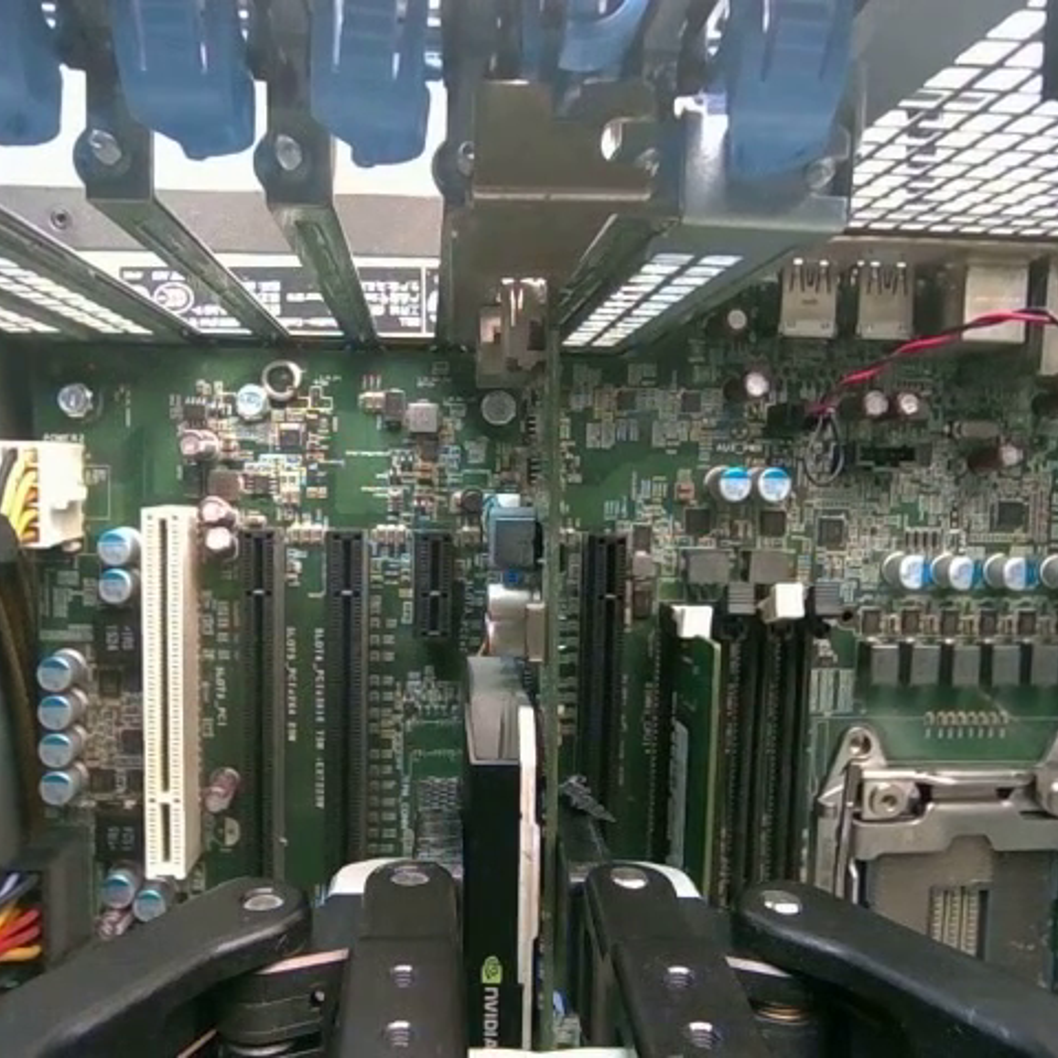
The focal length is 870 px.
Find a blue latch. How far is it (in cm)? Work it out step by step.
Position in the image: (364, 67)
Edge pixels: (311, 83), (426, 83)
Size in pixels = 426 - 311 = 115 px
True size ≈ 1.2 cm
Depth = focal length × true size / size in pixels = 870 × 1.2 / 115 = 9.1 cm
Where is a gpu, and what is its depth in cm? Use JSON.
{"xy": [494, 814], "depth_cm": 12.1}
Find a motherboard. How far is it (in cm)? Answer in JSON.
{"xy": [422, 763], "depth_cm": 21.4}
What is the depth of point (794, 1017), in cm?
9.2
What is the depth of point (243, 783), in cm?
21.1
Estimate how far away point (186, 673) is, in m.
0.202
